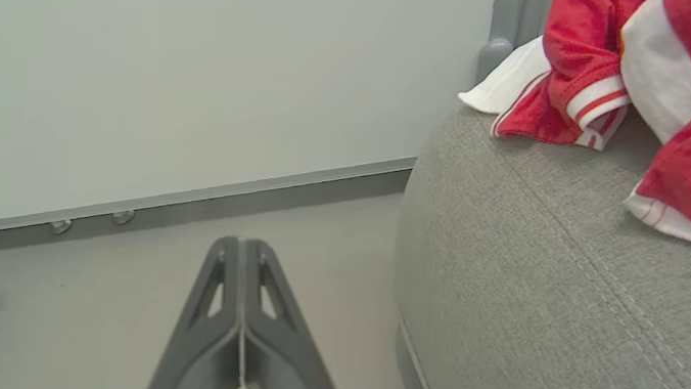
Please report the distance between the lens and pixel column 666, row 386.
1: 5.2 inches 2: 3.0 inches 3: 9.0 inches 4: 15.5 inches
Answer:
3
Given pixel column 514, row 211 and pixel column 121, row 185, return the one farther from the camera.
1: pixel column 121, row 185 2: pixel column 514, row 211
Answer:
1
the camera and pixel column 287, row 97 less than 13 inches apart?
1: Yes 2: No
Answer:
2
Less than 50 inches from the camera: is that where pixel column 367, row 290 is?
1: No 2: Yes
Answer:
2
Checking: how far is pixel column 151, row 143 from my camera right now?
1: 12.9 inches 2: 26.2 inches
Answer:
2
